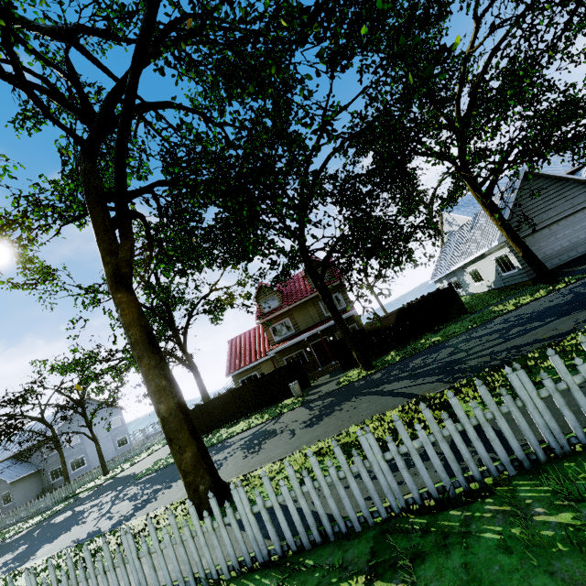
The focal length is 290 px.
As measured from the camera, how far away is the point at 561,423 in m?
3.98

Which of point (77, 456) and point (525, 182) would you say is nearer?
point (525, 182)

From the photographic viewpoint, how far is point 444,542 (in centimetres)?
296

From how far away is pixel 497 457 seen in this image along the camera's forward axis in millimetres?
3922

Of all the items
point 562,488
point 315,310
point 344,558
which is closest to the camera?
point 562,488

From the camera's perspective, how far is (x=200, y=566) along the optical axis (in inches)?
164

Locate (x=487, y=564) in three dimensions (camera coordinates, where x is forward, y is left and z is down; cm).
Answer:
(252, -167, 233)

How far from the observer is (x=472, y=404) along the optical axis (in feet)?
11.9

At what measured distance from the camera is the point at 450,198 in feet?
70.3

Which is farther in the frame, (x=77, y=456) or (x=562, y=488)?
(x=77, y=456)

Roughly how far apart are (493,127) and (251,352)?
2357 centimetres

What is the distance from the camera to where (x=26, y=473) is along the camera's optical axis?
33.8 meters

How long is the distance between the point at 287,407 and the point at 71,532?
10197 millimetres

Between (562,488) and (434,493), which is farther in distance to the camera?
(434,493)

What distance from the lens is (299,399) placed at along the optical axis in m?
16.8

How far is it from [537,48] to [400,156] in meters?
8.29

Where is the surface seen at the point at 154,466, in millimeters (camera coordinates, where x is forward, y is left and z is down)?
(18266, 8648, 10817)

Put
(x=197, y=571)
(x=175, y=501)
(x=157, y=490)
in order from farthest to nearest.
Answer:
1. (x=157, y=490)
2. (x=175, y=501)
3. (x=197, y=571)

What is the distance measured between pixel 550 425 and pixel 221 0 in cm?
1238

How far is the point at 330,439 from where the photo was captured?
8078 mm

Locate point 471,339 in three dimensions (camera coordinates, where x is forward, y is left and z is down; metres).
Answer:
(12.01, -7.30, 1.89)

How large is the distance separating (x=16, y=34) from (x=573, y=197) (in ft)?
88.5

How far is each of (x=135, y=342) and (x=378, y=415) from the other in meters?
6.82
